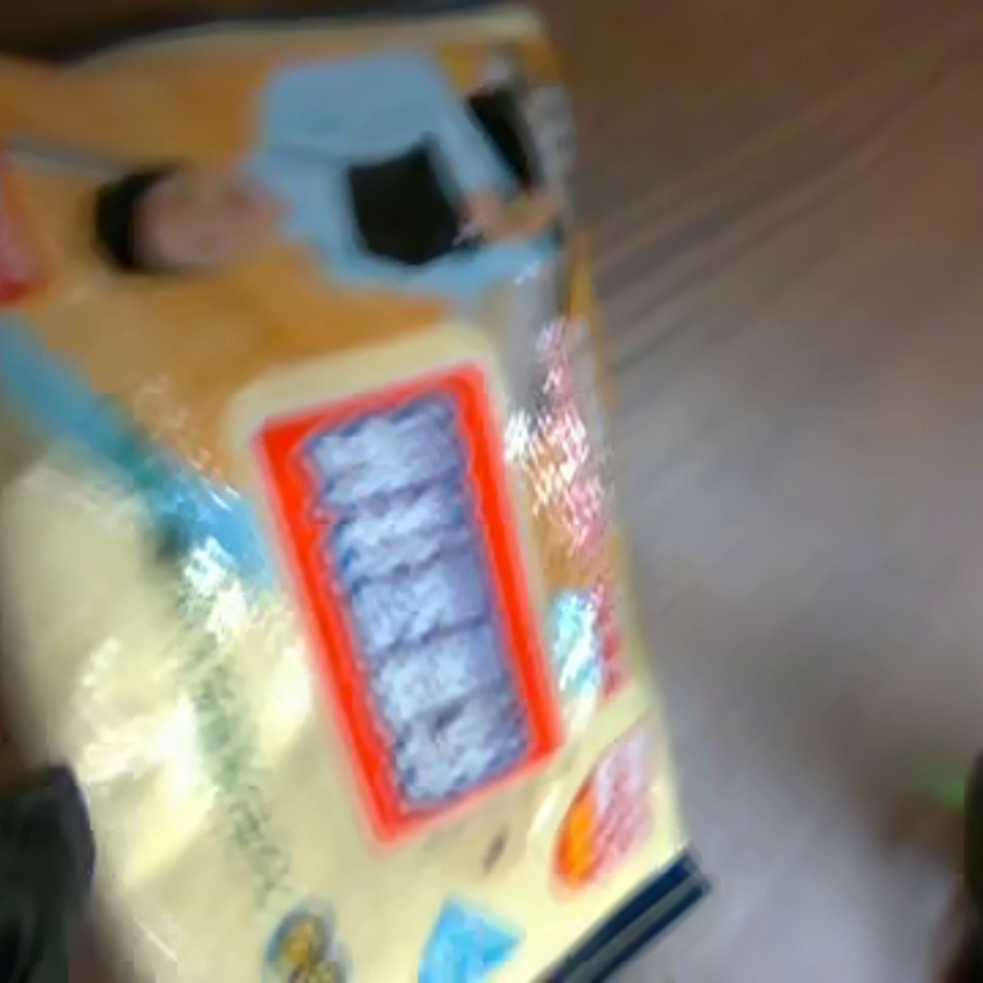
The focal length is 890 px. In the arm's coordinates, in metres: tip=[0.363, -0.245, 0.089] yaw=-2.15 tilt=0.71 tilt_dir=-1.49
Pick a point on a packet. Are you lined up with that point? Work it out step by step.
Packet: at (337, 520)
Going straight down, the gripper lands at: (294, 670)
Offset right in the picture ≈ 0.007 m
Offset up in the picture ≈ 0.026 m
Picture right, in the arm's axes = (cos(yaw), sin(yaw)) = (cos(-2.15), sin(-2.15)) = (-0.547, -0.837)
Picture up, in the arm's axes = (-sin(yaw), cos(yaw)) = (0.837, -0.547)
Move = offset right × picture right + offset up × picture up = 0.007 × (-0.547, -0.837) + 0.026 × (0.837, -0.547) = (0.018, -0.020) m
Goal = tip + move = (0.363, -0.245) + (0.018, -0.020) = (0.381, -0.265) m
Length of the move = √(0.018² + (-0.020)²) = 0.027 m
Lined up (within 0.02 m)? 0.027 ≥ 0.02, so no
